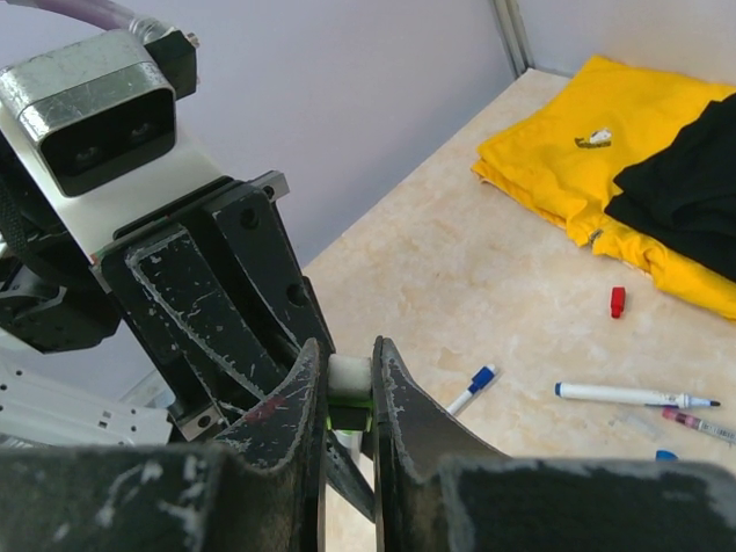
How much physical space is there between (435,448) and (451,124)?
0.89m

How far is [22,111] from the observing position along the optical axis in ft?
0.44

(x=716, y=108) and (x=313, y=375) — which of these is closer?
(x=313, y=375)

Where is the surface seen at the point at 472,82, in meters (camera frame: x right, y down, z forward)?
(0.184, -0.340, 0.884)

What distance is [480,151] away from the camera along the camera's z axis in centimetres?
73.1

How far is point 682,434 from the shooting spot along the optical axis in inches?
17.35

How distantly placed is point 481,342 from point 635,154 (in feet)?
1.00

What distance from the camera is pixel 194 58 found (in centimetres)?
16.3

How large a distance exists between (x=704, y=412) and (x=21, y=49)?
0.80 m

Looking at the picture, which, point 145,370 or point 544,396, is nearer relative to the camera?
point 544,396

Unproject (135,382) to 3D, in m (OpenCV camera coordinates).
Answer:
(-0.394, 0.179, 0.844)

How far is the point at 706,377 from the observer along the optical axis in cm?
45.9

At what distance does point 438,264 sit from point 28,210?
1.771 ft

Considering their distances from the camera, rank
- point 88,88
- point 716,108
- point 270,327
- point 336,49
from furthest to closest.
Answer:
point 336,49
point 716,108
point 270,327
point 88,88

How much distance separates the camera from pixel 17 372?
1.518 ft

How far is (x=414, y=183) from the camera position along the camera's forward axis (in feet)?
2.72

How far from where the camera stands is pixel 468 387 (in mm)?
554

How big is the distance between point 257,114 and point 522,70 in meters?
0.49

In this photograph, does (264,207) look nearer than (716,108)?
Yes

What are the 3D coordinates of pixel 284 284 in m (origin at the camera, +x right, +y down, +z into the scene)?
(-0.031, 0.003, 0.185)

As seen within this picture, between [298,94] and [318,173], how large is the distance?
0.13 meters

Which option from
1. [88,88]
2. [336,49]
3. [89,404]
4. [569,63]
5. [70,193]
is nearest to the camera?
[88,88]

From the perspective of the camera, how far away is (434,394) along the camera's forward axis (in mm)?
583
